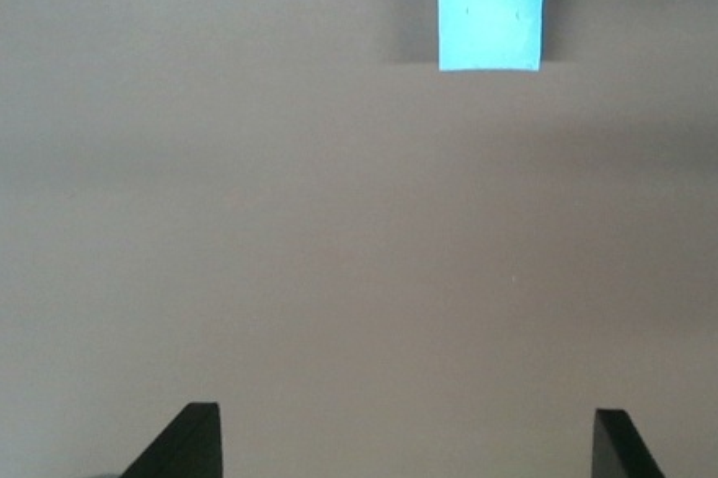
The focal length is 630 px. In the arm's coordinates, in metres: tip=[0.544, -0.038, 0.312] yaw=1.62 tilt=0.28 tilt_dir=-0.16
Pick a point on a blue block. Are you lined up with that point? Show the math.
Blue block: at (490, 17)
Going straight down, the gripper lands at: (456, 137)
Gap right in the image ≈ 0.024 m
Gap up in the image ≈ 0.088 m
Image right, in the arm's axes = (cos(yaw), sin(yaw)) = (cos(1.62), sin(1.62)) = (-0.049, 0.999)
Image up, in the arm's axes = (-sin(yaw), cos(yaw)) = (-0.999, -0.049)
Move = gap right * image right + gap up * image up = 0.024 * (-0.049, 0.999) + 0.088 * (-0.999, -0.049) = (-0.089, 0.020) m
New position = tip + move = (0.544, -0.038) + (-0.089, 0.020) = (0.455, -0.018) m
Distance to move = sqrt((-0.089)^2 + 0.020^2) = 0.091 m
Lined up (within 0.02 m)? 0.091 >= 0.02, so no
